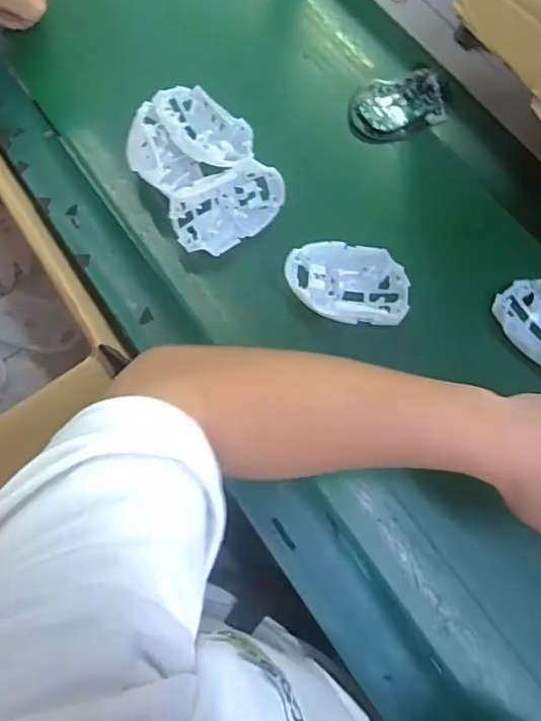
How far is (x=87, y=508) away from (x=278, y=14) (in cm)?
62.8

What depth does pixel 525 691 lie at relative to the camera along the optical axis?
1.561 feet

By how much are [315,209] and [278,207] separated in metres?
0.10

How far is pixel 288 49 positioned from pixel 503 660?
24.77 inches

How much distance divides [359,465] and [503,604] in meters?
0.19

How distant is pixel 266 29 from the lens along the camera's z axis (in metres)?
0.64

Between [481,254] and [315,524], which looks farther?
[481,254]

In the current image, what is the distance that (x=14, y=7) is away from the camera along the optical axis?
19.87 inches

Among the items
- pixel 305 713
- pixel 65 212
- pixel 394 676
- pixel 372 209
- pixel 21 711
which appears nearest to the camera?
pixel 21 711

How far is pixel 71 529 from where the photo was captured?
0.780ft

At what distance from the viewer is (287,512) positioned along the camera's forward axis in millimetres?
482

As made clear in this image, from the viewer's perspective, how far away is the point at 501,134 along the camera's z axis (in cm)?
61.1

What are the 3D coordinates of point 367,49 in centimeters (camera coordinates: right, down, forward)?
(11.2, -36.0, 61.8)

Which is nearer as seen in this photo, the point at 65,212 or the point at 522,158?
the point at 65,212

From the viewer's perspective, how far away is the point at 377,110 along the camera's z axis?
0.57 metres

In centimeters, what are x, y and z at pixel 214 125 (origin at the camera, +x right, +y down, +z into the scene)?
(-5.7, -23.9, 54.7)

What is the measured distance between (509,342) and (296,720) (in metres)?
0.34

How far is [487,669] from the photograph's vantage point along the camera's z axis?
477 mm

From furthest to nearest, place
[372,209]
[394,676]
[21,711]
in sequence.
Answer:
[372,209]
[394,676]
[21,711]

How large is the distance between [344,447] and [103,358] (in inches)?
7.56

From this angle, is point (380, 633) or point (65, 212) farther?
point (65, 212)

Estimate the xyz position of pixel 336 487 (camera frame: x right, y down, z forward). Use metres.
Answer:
(0.052, 0.097, 0.492)

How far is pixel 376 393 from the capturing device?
0.39 meters
